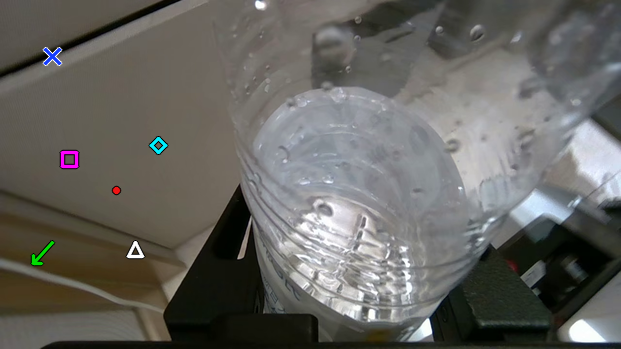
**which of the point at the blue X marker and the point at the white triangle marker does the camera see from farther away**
The point at the white triangle marker

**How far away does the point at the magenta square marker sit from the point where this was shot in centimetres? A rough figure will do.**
~33cm

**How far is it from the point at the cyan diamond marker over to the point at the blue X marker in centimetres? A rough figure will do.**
~15cm

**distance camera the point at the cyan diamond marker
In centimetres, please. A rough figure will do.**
~40cm

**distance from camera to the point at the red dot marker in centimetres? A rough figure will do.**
~42cm

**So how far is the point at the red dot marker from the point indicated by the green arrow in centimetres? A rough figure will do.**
~12cm

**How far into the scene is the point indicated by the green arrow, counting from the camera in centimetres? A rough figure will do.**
~36cm

